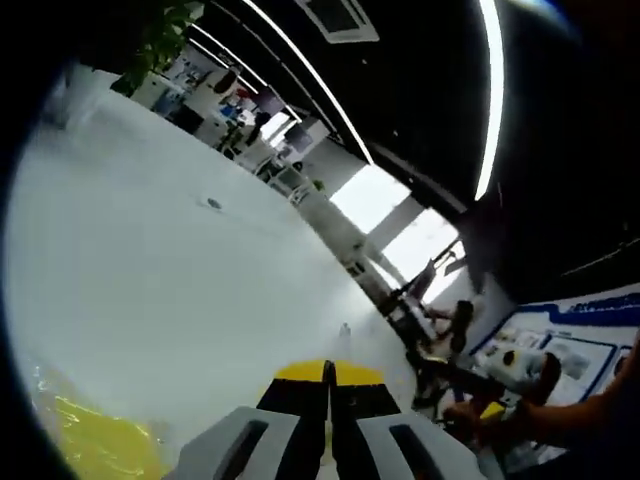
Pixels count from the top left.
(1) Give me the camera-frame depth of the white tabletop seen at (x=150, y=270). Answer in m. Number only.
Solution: 0.18
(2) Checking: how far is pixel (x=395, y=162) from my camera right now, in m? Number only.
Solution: 4.26
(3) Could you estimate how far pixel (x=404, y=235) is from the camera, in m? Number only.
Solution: 4.78
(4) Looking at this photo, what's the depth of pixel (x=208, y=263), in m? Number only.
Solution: 0.28
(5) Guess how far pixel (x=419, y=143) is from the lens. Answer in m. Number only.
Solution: 3.24
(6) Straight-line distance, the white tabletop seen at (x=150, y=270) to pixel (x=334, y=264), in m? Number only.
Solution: 0.77
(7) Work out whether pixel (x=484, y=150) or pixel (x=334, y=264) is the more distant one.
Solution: pixel (x=484, y=150)
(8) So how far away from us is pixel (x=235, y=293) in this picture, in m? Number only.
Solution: 0.28
